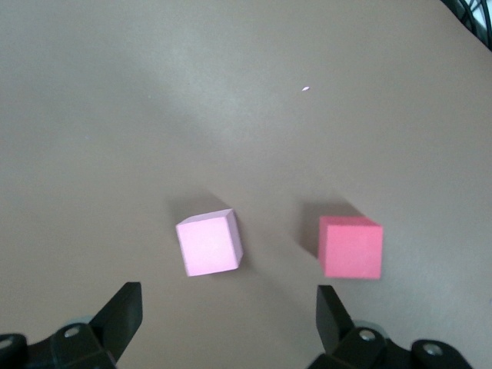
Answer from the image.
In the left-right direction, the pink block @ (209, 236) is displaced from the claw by 3.5 cm left.
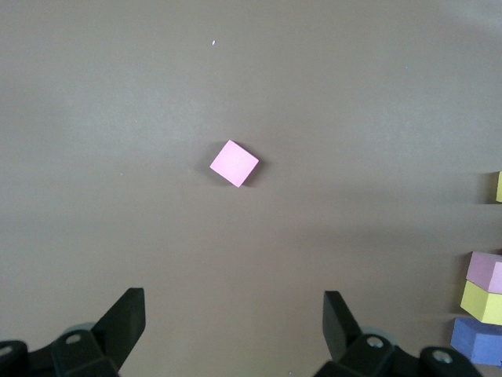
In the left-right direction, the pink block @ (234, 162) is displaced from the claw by 2.4 cm left.
